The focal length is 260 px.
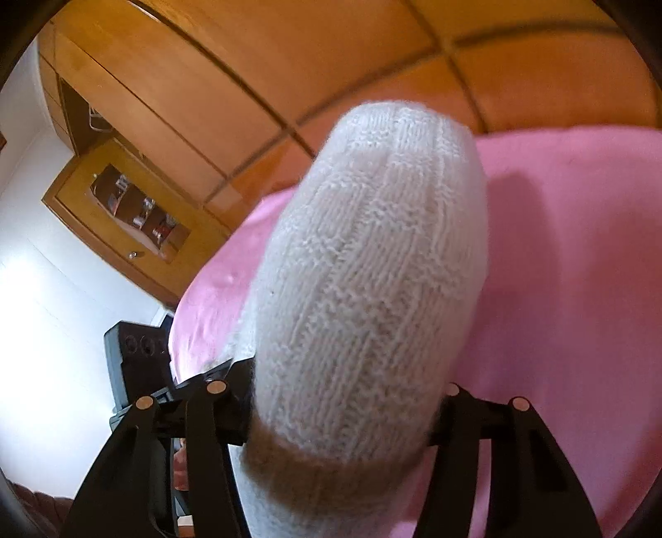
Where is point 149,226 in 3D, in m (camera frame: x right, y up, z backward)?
(-1.786, 0.512, -2.041)

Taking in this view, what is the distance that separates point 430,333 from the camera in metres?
0.073

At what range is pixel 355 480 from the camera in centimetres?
6.4

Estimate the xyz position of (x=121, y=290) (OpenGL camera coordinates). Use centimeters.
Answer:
(-189.2, -11.3, -174.6)

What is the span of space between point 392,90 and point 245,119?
0.343m

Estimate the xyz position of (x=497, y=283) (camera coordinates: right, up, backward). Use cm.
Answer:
(13.1, -0.4, -17.0)

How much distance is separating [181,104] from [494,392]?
0.819 m

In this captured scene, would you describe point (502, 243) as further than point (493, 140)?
No

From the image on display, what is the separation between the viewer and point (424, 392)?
0.228 feet

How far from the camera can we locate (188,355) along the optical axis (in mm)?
444

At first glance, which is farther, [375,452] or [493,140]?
[493,140]

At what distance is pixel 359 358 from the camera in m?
0.071

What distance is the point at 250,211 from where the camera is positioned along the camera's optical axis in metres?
0.839

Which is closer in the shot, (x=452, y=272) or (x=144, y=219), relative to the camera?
(x=452, y=272)

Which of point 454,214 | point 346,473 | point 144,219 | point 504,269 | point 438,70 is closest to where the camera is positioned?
point 346,473

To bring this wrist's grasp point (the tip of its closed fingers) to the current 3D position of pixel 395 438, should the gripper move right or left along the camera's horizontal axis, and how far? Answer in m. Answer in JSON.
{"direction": "right", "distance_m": 0.019}

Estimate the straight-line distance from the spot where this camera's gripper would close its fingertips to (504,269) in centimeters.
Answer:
15.2

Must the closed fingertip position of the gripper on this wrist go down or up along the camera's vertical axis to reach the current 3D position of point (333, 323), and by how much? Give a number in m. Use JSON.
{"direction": "up", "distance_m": 0.023}

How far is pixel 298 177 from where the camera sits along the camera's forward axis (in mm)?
594

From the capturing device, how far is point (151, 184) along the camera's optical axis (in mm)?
1577

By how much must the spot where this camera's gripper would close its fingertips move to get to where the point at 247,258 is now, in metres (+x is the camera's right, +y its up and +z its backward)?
(-0.183, 0.078, -0.414)

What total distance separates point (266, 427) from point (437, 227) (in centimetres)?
8.9

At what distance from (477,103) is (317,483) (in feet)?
1.416

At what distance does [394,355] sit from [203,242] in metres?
2.167

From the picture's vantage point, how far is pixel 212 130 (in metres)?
0.547

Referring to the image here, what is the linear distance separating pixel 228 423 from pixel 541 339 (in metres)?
0.178

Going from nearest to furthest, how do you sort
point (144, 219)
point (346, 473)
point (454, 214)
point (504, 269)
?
1. point (346, 473)
2. point (454, 214)
3. point (504, 269)
4. point (144, 219)
